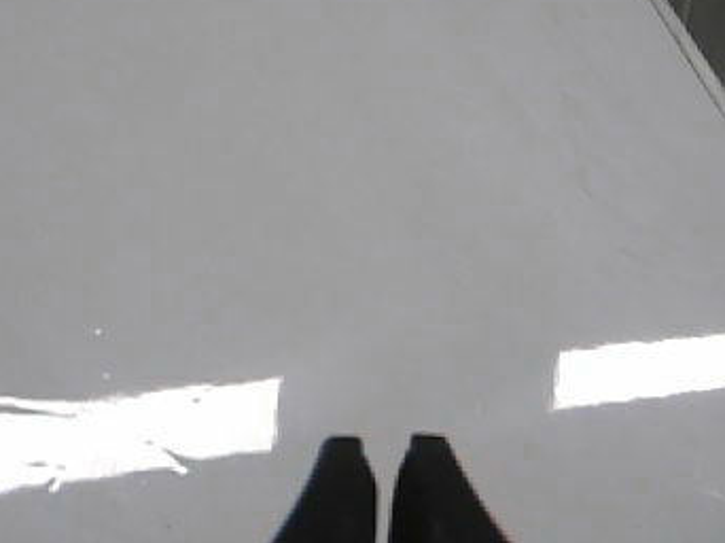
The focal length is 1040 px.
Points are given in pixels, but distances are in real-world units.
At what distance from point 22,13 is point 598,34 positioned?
0.405 meters

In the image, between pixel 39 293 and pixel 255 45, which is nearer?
pixel 39 293

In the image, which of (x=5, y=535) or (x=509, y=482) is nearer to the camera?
(x=5, y=535)

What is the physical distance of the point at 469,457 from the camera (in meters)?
0.436

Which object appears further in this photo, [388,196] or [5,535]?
[388,196]

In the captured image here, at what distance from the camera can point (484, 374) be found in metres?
0.467

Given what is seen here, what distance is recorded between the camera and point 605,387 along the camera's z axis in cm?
50.4

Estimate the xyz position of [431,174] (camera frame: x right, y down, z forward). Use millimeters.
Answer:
(35, -49, 531)

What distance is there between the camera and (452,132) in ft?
1.844

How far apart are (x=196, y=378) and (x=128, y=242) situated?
62mm

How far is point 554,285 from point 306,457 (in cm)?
18.8

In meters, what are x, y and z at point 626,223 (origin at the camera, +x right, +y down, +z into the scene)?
(0.151, -0.027, 0.594)

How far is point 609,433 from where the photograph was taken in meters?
0.485

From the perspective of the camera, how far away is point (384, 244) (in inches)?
19.05

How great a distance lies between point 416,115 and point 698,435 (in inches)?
8.53

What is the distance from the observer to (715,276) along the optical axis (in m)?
0.607

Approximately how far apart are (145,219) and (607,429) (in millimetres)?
231

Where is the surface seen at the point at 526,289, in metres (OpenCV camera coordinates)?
(0.081, 0.009, 0.516)

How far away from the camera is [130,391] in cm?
37.8

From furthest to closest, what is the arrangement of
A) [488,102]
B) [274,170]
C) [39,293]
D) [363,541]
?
[488,102] → [274,170] → [39,293] → [363,541]

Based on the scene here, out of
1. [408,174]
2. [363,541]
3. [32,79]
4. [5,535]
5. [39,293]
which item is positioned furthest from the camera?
[408,174]

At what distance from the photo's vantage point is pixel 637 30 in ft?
2.436

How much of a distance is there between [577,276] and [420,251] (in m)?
0.099
